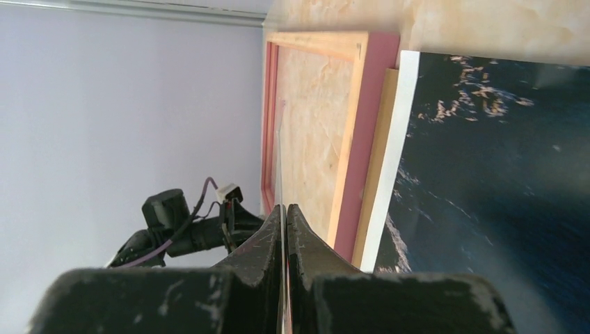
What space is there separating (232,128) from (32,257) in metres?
0.646

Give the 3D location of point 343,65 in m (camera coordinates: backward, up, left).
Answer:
(-0.256, 0.089, -0.041)

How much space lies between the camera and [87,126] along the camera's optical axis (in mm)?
771

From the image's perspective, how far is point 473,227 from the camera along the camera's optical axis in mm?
120

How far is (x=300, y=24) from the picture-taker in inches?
15.72

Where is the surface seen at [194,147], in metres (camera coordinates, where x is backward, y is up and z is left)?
(-0.840, 0.059, 0.282)

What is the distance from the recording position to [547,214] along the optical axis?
0.302ft

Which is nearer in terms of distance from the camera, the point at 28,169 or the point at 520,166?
the point at 520,166

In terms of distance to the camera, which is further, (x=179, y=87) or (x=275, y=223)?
(x=179, y=87)

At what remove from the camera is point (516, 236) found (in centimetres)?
10.2

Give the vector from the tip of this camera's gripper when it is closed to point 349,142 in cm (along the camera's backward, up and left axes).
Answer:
(-5.2, 3.8, -4.0)

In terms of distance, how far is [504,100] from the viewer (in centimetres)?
10.6

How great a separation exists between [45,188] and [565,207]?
3.310 ft

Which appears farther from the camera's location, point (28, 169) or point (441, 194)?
point (28, 169)

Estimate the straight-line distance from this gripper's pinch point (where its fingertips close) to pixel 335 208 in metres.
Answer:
0.086

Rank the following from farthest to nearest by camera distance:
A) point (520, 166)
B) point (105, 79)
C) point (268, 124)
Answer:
point (105, 79) > point (268, 124) > point (520, 166)

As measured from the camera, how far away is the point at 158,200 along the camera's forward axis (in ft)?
1.656

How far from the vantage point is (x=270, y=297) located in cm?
5.6

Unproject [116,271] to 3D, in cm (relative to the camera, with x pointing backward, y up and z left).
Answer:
(-3.4, -1.2, 2.0)

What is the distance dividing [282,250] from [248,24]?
2.675ft

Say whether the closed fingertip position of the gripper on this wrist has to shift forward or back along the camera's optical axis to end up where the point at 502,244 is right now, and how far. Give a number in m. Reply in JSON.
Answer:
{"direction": "back", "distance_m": 0.042}

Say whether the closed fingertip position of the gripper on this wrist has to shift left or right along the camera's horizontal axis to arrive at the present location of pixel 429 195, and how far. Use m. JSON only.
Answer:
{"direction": "right", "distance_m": 0.069}

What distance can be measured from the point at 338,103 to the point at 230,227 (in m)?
0.329

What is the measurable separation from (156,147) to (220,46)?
32.3cm

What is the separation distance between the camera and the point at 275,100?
593mm

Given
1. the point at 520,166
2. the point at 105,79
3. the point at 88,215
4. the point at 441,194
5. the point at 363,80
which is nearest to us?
the point at 520,166

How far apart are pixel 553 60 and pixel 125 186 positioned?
915 mm
